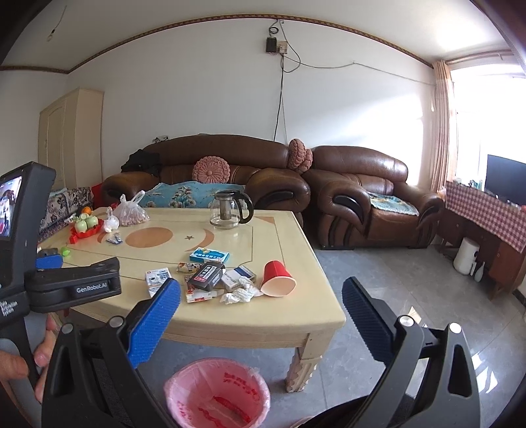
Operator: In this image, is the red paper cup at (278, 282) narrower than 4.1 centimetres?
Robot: No
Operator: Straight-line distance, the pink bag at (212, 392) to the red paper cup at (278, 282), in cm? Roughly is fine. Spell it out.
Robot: Forty-nine centimetres
